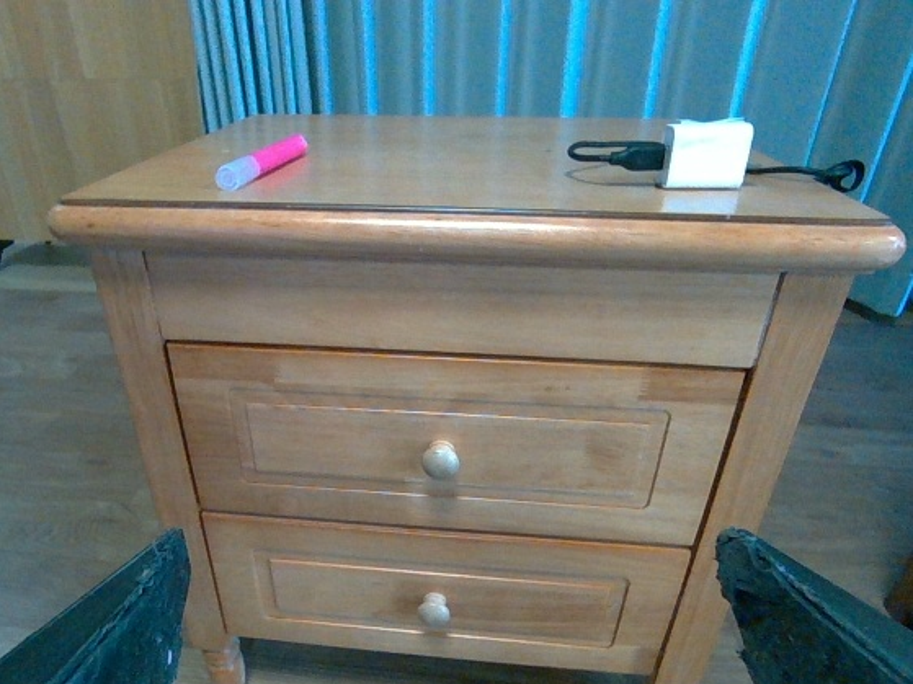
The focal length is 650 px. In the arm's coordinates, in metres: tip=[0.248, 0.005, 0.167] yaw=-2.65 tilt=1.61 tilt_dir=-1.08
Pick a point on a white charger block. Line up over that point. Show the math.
White charger block: at (708, 154)
Going straight down, the gripper lands: below the image
Error right in the image ≈ 0.186 m
Error up in the image ≈ 0.345 m
Image right, in the arm's axes = (cos(yaw), sin(yaw)) = (cos(-2.65), sin(-2.65)) = (-0.882, -0.472)
Image up, in the arm's axes = (-sin(yaw), cos(yaw)) = (0.472, -0.882)
Move = error right * image right + error up * image up = 0.186 * (-0.882, -0.472) + 0.345 * (0.472, -0.882) = (-0.001, -0.392) m
Target = tip + move = (0.248, 0.005) + (-0.001, -0.392) = (0.247, -0.387) m
Length of the move = sqrt((-0.001)^2 + (-0.392)^2) = 0.392 m
Lined up to begin with (within 0.02 m)? 0.392 >= 0.02, so no
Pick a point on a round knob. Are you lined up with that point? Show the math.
Round knob: at (440, 457)
Going straight down, the gripper lands: below the image
Error right in the image ≈ 0.018 m
Error up in the image ≈ 0.290 m
Image right, in the arm's axes = (cos(yaw), sin(yaw)) = (cos(-2.65), sin(-2.65)) = (-0.882, -0.472)
Image up, in the arm's axes = (-sin(yaw), cos(yaw)) = (0.472, -0.882)
Move = error right * image right + error up * image up = 0.018 * (-0.882, -0.472) + 0.290 * (0.472, -0.882) = (0.121, -0.264) m
Target = tip + move = (0.248, 0.005) + (0.121, -0.264) = (0.369, -0.259) m
Length of the move = sqrt(0.121^2 + (-0.264)^2) = 0.290 m
Lined up (within 0.02 m)? 0.290 >= 0.02, so no
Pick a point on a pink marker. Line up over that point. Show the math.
Pink marker: at (239, 172)
Going straight down, the gripper lands: below the image
Error right in the image ≈ -0.107 m
Error up in the image ≈ 0.356 m
Image right, in the arm's axes = (cos(yaw), sin(yaw)) = (cos(-2.65), sin(-2.65)) = (-0.882, -0.472)
Image up, in the arm's axes = (-sin(yaw), cos(yaw)) = (0.472, -0.882)
Move = error right * image right + error up * image up = -0.107 * (-0.882, -0.472) + 0.356 * (0.472, -0.882) = (0.262, -0.263) m
Target = tip + move = (0.248, 0.005) + (0.262, -0.263) = (0.510, -0.258) m
Length of the move = sqrt(0.262^2 + (-0.263)^2) = 0.371 m
Lined up to begin with (within 0.02 m)? 0.371 >= 0.02, so no
